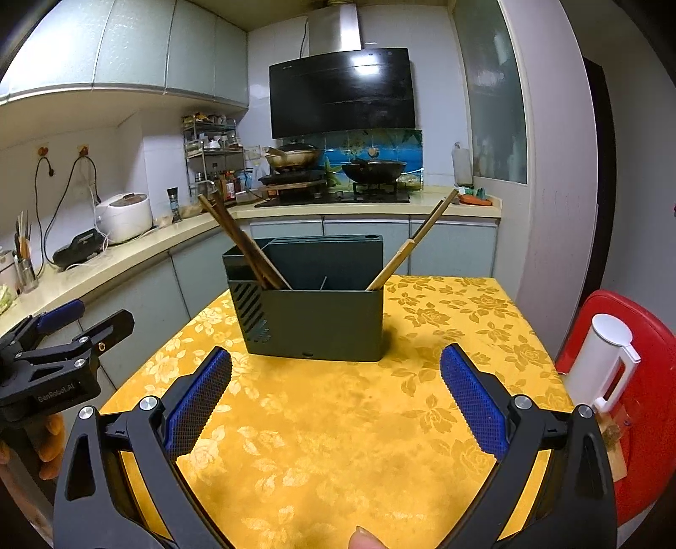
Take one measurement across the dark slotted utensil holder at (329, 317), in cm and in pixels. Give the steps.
Actual size: about 17.3 cm
Edges: (302, 237), (303, 357)
Size in pixels = sqrt((303 - 302)^2 + (357 - 237)^2) = 120 px
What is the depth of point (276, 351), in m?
0.374
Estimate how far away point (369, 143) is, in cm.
140.4
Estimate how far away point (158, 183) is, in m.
1.055
